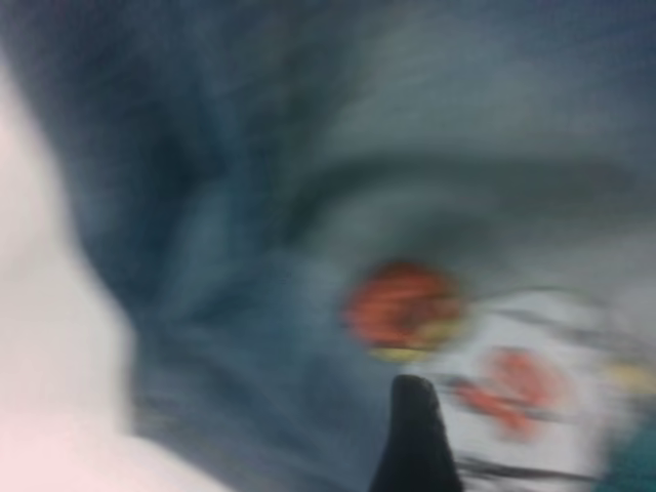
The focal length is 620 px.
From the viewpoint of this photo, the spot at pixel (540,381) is 20 cm away.
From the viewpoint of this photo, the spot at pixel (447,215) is 20 cm away.
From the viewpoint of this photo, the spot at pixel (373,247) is 20 cm away.
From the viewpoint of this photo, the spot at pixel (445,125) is 19 cm away.
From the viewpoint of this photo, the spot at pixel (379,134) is 19 cm away.
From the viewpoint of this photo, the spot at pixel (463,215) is 20 cm away.
